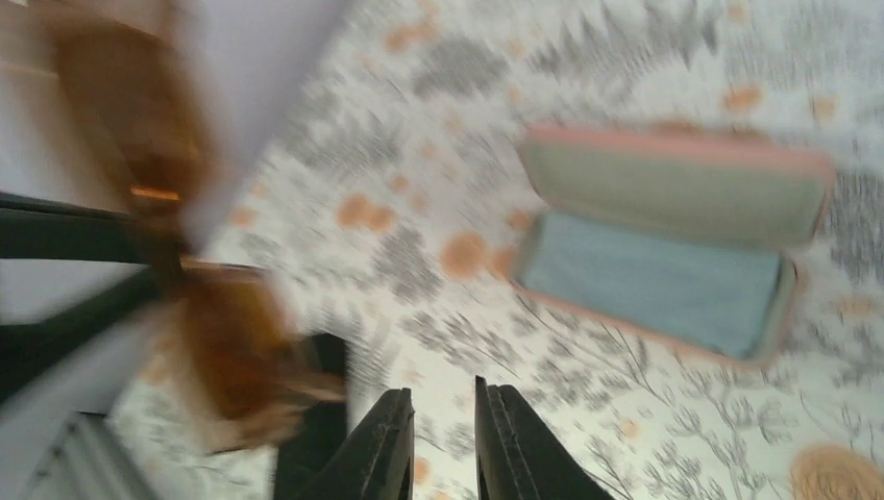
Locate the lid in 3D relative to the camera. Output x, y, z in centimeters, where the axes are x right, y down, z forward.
(14.4, -3.4, 23.5)
